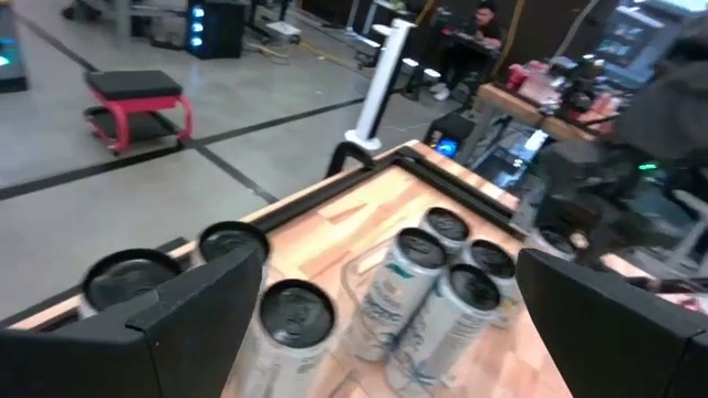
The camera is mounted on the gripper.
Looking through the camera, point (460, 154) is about 2.18m away.
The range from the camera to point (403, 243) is 0.34m.
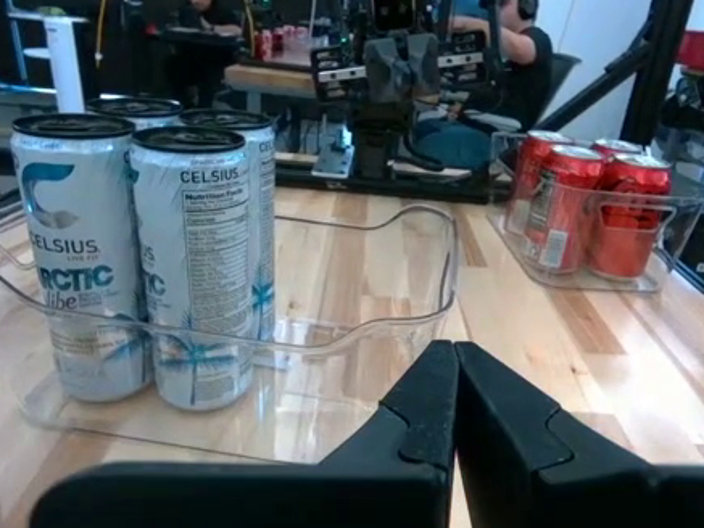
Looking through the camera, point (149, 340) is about 0.32m away.
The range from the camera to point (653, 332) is 0.39m.
